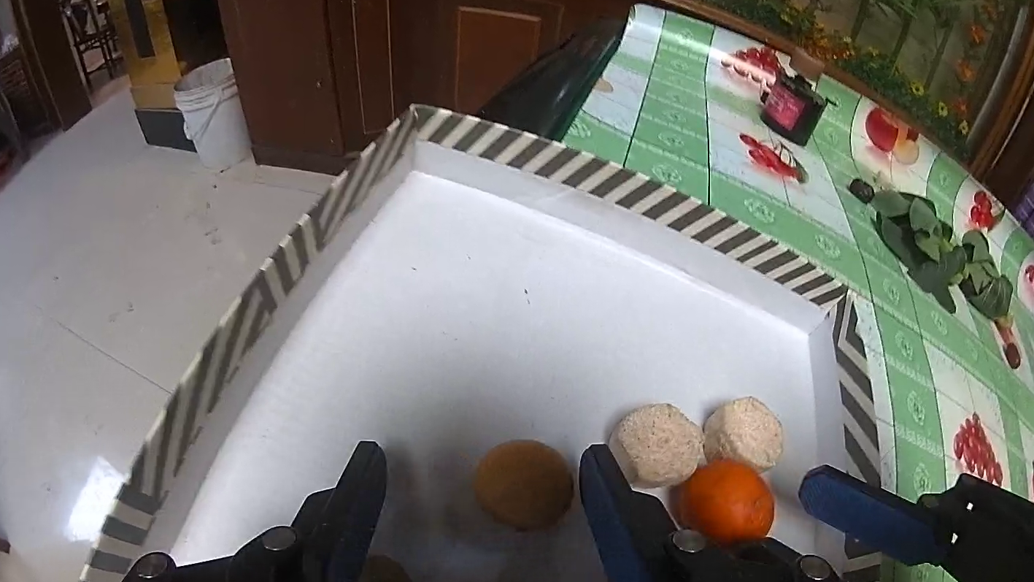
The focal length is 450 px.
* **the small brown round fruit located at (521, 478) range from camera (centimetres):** 11.8
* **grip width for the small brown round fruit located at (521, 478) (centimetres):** 2.8
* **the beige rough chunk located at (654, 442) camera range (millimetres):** 131
